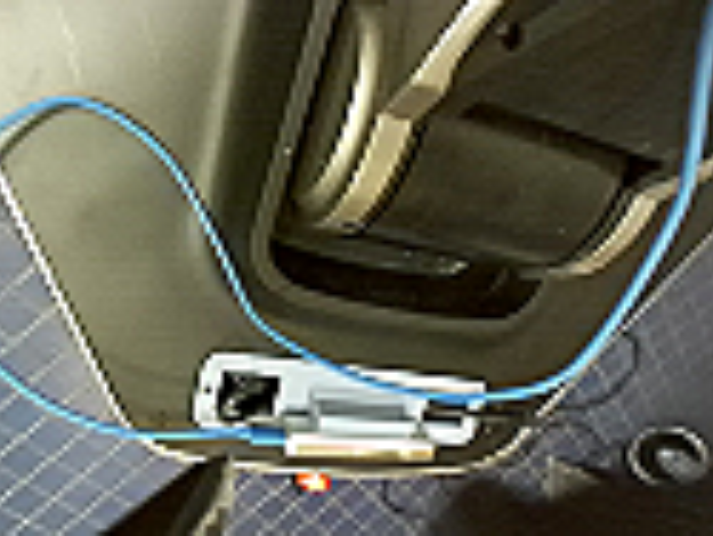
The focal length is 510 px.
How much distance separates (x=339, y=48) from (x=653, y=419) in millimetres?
1142

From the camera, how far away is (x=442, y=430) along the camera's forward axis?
1.329ft

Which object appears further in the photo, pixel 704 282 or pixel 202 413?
pixel 704 282

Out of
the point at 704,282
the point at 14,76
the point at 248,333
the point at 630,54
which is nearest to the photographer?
the point at 630,54

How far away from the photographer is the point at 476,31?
0.636 ft

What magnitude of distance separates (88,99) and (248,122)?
3.31 inches

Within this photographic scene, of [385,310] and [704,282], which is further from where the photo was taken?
[704,282]

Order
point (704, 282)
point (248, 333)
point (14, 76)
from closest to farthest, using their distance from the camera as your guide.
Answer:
point (14, 76) → point (248, 333) → point (704, 282)

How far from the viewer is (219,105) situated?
28.0cm

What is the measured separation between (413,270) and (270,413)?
14.2 cm

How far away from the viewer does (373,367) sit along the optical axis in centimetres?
35.7

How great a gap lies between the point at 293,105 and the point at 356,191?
0.06 metres

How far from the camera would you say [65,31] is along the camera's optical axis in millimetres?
248

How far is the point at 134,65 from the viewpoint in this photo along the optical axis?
262 mm

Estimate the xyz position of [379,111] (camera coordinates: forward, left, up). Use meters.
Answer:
(0.222, -0.009, 0.067)

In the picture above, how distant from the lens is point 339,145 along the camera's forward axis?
0.771 ft

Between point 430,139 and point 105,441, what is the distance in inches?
25.09

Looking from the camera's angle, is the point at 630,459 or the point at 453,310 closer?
the point at 453,310

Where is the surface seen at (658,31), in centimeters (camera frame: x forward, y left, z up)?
(18.0, -9.8, 7.7)

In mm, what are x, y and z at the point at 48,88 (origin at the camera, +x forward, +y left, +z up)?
(249, 158, 93)

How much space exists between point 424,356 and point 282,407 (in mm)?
108

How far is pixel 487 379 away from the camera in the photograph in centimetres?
39.7

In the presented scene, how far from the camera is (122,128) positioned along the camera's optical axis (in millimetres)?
266
